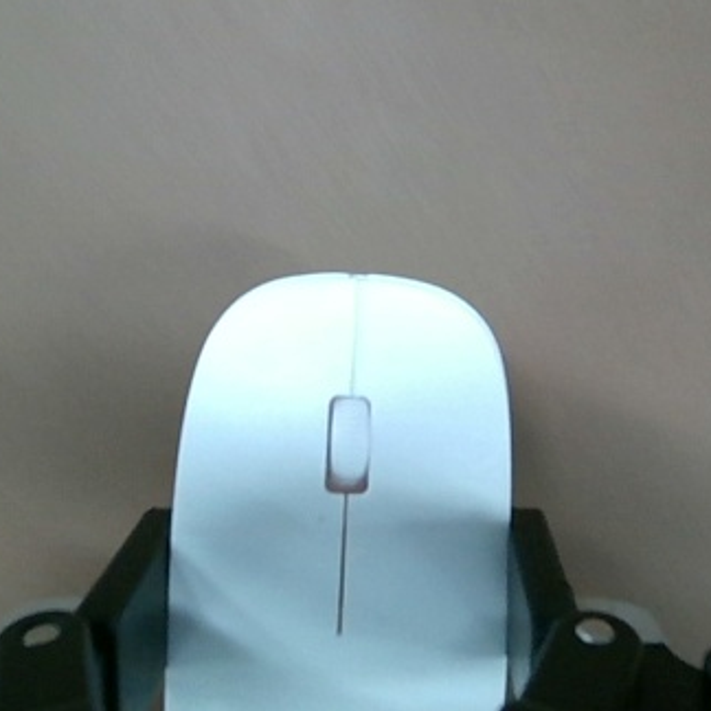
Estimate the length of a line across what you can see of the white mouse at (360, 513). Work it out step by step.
Actual span ≈ 5.6 cm
Endpoints: (174, 508), (507, 517)
Apparent span = √((507 − 174)² + (517 − 508)²) = 333 px
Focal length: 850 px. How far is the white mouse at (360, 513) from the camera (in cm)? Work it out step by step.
Depth = focal length × actual span ÷ apparent span = 850 × 5.6 ÷ 333 = 14.3 cm
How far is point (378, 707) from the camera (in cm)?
13.9
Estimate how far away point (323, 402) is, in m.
0.144
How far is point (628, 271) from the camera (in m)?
0.197
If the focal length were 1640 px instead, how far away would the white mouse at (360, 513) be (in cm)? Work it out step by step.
Depth = focal length × actual span ÷ apparent span = 1640 × 5.6 ÷ 333 = 27.6 cm
